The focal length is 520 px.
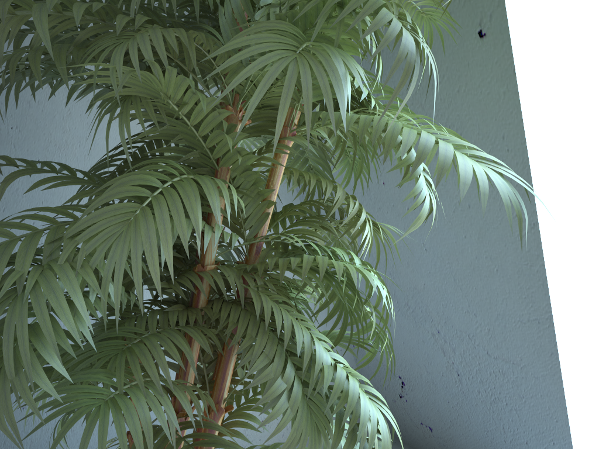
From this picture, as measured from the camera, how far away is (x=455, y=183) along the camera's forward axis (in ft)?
5.43

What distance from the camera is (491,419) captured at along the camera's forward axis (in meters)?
2.11

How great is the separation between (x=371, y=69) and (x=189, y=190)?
1.19 metres

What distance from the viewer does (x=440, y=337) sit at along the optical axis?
2.10m

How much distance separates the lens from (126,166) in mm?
938

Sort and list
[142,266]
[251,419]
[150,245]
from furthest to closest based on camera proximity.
[251,419]
[142,266]
[150,245]

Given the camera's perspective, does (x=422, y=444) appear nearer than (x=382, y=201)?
No

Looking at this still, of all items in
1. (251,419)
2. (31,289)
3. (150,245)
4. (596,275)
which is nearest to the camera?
(31,289)

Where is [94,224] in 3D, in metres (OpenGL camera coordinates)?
(-0.24, 0.00, -0.61)

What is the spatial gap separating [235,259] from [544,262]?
951 millimetres

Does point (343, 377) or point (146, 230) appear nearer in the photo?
point (146, 230)

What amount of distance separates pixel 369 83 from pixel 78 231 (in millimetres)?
732

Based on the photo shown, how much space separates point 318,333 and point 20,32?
0.64 metres

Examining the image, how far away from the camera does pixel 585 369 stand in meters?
1.84

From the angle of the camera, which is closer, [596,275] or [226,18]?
[226,18]

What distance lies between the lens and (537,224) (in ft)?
4.94

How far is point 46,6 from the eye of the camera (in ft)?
1.93

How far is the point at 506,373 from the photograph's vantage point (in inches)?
75.3

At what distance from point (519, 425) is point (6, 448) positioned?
1.84 meters

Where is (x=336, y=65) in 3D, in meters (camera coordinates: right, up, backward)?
(0.04, 0.17, -0.54)

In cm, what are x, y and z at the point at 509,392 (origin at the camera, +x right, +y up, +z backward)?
(79, -63, -195)

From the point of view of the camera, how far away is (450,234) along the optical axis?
1781 millimetres

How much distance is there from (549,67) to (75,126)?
148cm
